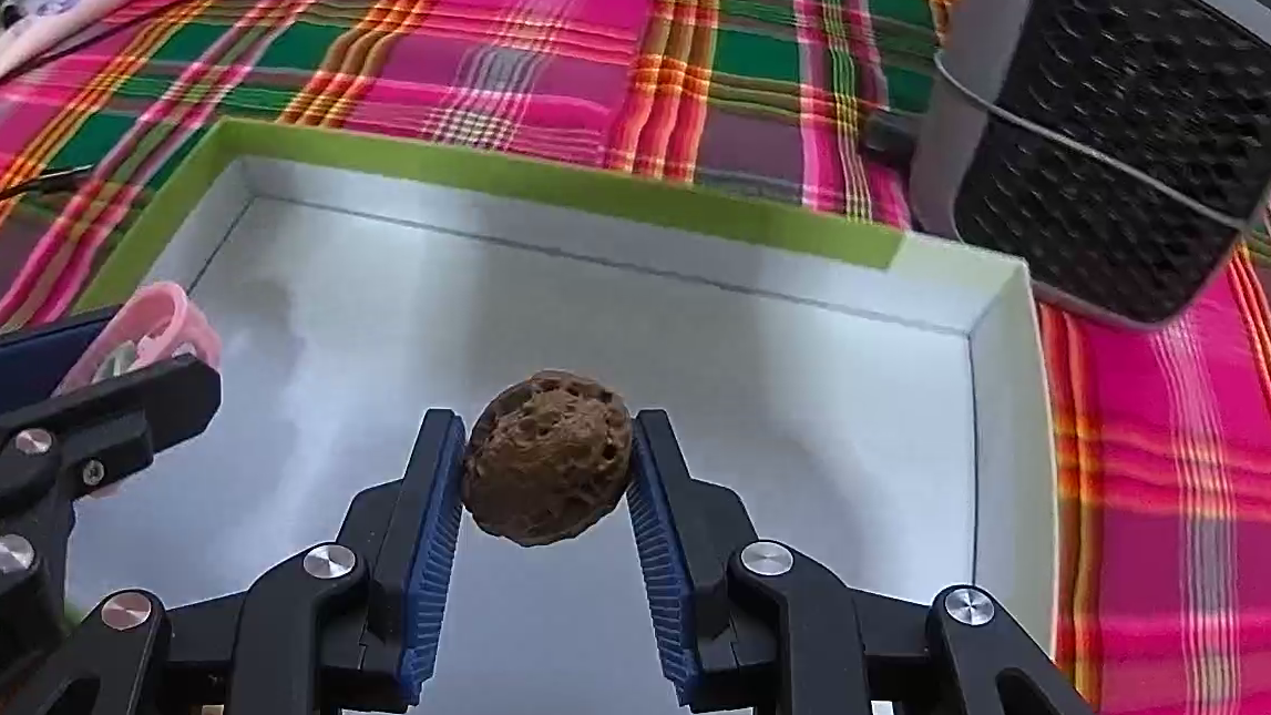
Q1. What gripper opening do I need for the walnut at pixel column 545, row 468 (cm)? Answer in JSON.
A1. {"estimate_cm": 2.6}

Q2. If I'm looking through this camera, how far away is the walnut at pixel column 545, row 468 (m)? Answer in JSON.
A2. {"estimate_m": 0.103}

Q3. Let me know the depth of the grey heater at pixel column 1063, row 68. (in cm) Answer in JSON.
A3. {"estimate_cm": 12.6}

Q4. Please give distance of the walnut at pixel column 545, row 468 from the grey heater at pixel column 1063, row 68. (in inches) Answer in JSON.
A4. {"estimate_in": 6.0}

